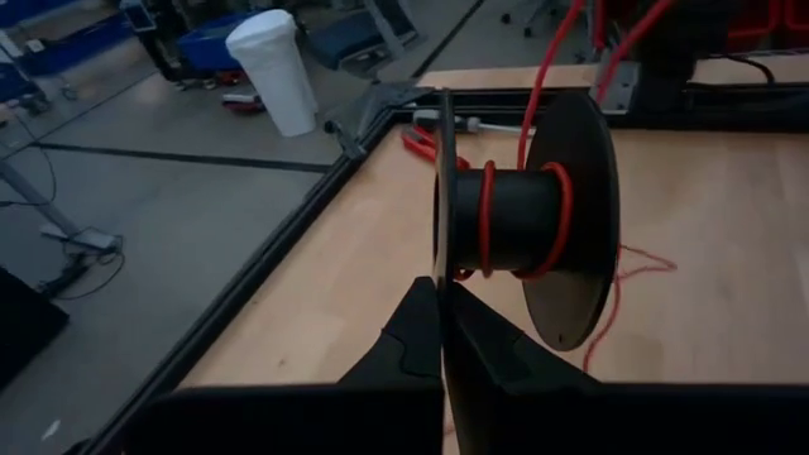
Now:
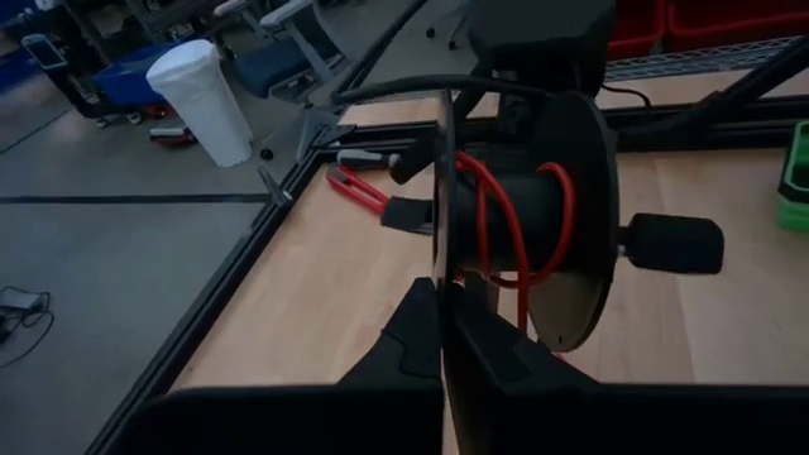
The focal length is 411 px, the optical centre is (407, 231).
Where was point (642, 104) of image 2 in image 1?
[764, 80]
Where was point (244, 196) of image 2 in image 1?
[304, 165]
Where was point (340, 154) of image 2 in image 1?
[416, 114]
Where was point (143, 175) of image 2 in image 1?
[213, 137]
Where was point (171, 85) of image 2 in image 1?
[247, 51]
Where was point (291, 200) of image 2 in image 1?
[364, 154]
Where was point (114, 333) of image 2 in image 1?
[175, 280]
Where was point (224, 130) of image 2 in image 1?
[292, 100]
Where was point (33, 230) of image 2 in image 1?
[114, 179]
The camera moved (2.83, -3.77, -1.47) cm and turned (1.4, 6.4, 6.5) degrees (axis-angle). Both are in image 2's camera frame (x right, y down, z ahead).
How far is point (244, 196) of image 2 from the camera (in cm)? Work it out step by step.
Same point in image 1: (304, 165)
Lens distortion: small
Without the rotation = (304, 165) rotated by (-1.4, -6.4, -6.5) degrees = (248, 188)
Parallax in y = 188 - 196 = -8 px, too small to triangulate
Depth by eye: about 218.2 cm
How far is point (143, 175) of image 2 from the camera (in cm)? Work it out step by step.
Same point in image 1: (213, 137)
Lens distortion: small
Without the rotation = (213, 137) rotated by (-1.4, -6.4, -6.5) degrees = (145, 168)
Parallax in y = 168 - 175 = -7 px, too small to triangulate
Depth by eye: about 270.3 cm
